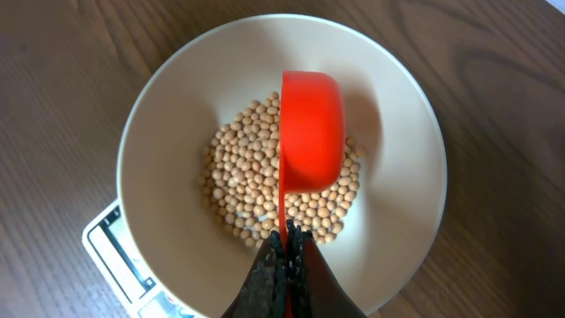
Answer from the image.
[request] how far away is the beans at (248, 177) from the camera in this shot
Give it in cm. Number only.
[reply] 19.8
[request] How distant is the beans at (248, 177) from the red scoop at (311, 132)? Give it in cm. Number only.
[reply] 10.0
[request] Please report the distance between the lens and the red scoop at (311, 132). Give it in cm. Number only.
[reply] 10.6
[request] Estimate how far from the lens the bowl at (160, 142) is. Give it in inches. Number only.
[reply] 6.7
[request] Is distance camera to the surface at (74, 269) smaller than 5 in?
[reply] No.
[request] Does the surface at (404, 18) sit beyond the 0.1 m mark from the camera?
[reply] Yes.
